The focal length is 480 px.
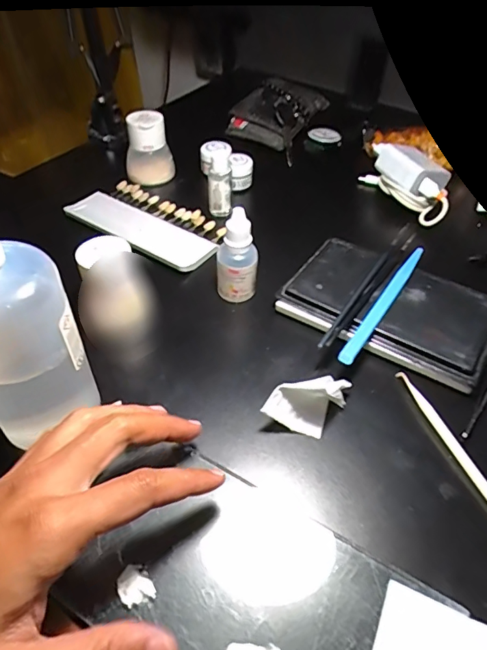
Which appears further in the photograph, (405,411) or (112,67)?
(112,67)

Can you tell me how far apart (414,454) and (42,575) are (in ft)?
0.71

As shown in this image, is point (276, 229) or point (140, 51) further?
point (140, 51)

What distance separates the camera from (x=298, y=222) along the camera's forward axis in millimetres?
539

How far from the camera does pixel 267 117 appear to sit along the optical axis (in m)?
0.55

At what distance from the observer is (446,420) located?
30.8cm

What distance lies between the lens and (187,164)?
1.666ft

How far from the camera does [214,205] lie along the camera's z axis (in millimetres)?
456

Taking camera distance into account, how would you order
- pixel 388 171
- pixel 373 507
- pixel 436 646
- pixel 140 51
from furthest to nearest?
pixel 140 51
pixel 388 171
pixel 373 507
pixel 436 646

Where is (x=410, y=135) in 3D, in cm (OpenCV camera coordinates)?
(18.4, -20.8, 52.6)

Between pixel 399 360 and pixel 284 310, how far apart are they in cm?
9.4

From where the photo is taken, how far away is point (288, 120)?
548mm

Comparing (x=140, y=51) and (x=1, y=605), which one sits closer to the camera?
(x=1, y=605)

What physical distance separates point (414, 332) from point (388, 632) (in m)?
0.19

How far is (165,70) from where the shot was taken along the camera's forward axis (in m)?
0.78

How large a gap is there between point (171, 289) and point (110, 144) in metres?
0.28

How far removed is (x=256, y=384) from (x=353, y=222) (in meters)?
0.27

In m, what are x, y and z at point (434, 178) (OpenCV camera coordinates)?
(0.183, -0.140, 0.458)

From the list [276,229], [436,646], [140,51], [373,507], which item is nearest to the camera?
[436,646]

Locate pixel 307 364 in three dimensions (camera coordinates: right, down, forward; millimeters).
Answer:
(46, 28, 343)

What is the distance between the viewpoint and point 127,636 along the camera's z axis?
0.643ft

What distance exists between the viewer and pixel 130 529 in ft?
0.85

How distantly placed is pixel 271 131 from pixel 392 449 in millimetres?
394
